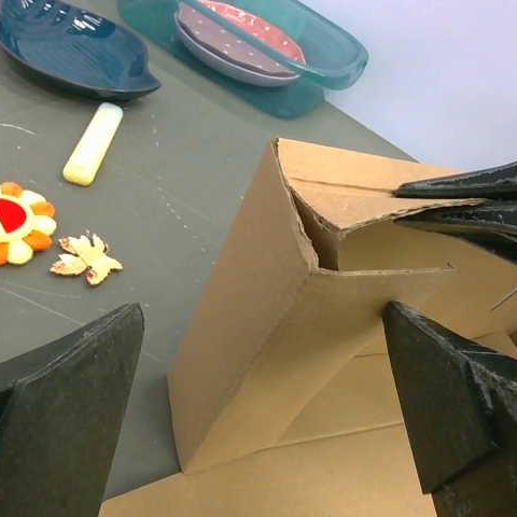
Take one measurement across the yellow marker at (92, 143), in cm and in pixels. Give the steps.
Physical span ≈ 2.3 cm
Endpoints: (81, 138), (106, 150)
Apparent span = √((106 - 81)² + (150 - 138)²) = 28 px
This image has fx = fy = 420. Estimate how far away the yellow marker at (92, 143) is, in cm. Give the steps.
Depth = focal length · physical span / apparent span = 420 · 2.3 / 28 = 34.5 cm
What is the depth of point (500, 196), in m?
0.143
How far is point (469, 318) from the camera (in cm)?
33.8
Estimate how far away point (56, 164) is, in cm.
35.6
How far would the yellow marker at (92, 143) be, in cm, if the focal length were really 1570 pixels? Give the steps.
Depth = focal length · physical span / apparent span = 1570 · 2.3 / 28 = 129.0 cm
